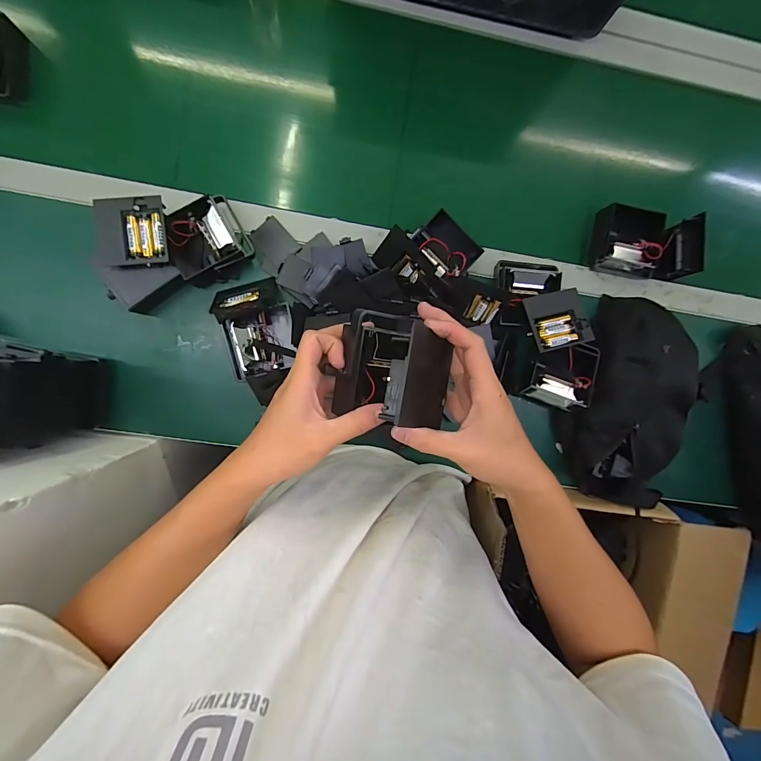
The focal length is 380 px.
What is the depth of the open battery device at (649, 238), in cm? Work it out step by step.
Opposite edges: (591, 236), (705, 249)
Actual size ≈ 16.7 cm
Size in pixels = √((705 - 591)² + (249 - 236)²) = 115 px
Distance from the camera = focal length · actual size / size in pixels = 380 · 16.7 / 115 = 55.2 cm
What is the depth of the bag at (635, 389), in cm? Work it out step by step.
Opposite edges: (665, 309), (589, 495)
Actual size ≈ 28.8 cm
Size in pixels = √((665 - 589)² + (495 - 309)²) = 201 px
Distance from the camera = focal length · actual size / size in pixels = 380 · 28.8 / 201 = 54.4 cm
